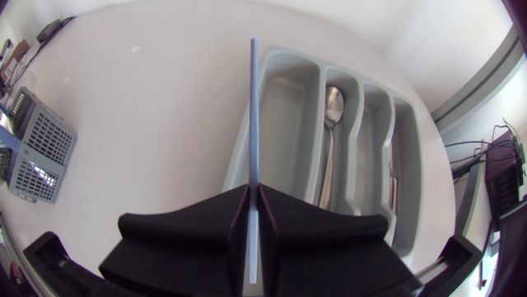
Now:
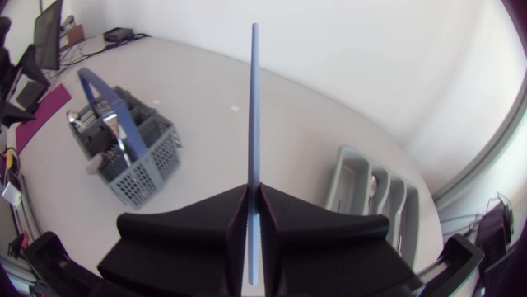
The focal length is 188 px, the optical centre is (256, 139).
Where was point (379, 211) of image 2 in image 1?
[352, 143]
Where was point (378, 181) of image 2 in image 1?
[344, 96]
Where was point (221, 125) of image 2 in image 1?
[117, 75]
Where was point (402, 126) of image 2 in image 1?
[374, 26]
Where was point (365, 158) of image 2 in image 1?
[312, 62]
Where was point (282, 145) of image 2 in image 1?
[185, 72]
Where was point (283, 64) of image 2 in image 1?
out of view
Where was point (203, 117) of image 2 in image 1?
[102, 73]
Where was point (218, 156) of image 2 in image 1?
[110, 112]
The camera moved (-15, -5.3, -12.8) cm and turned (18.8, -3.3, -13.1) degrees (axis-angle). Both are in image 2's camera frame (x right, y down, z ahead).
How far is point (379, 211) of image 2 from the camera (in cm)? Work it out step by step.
Same point in image 1: (352, 143)
Lens distortion: too large to triangulate
Estimated depth ≈ 34.1 cm
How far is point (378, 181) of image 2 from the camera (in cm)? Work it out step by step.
Same point in image 1: (344, 96)
Lens distortion: too large to triangulate
Estimated depth ≈ 39.4 cm
